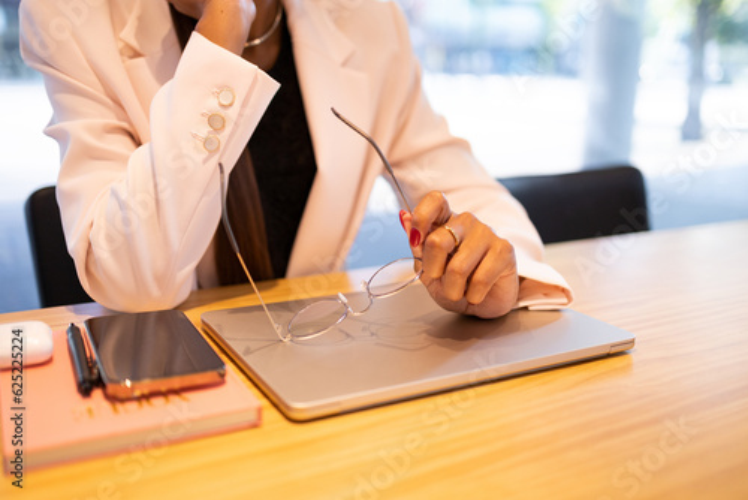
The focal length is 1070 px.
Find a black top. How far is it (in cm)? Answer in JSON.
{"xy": [284, 159], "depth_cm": 113.5}
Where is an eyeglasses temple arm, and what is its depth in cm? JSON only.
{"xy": [241, 261], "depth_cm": 79.5}
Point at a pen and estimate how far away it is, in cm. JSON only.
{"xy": [80, 361], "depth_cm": 68.9}
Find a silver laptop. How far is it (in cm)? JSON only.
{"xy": [400, 352], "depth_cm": 73.8}
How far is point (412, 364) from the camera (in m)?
0.720
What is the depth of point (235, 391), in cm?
67.5
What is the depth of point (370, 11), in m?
1.160
